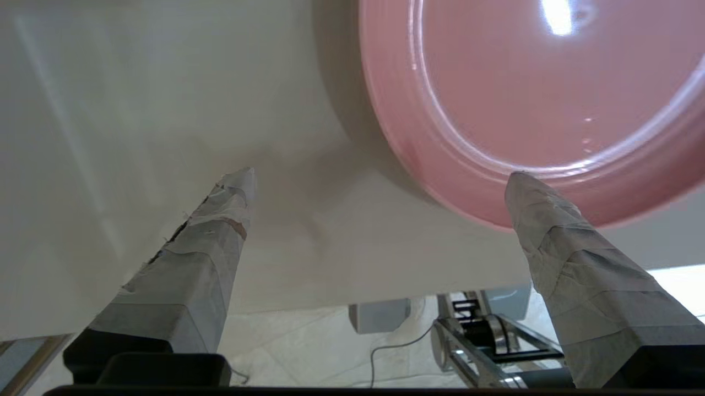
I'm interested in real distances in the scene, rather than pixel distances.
**Determine the distance from point 656,184 to point 656,253.**
Roughly 8.0 centimetres

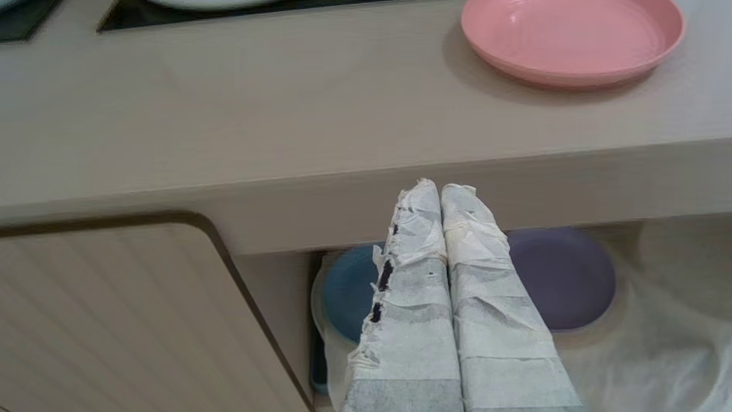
**Determine the distance from point 163,181 to point 328,357.**
Roughly 42.3 centimetres

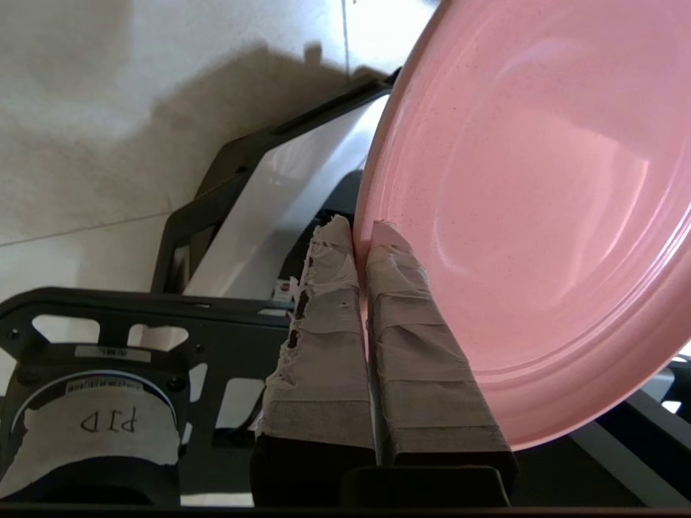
**Determine the distance from point 33,235 to point 284,52.**
Roughly 46.8 centimetres

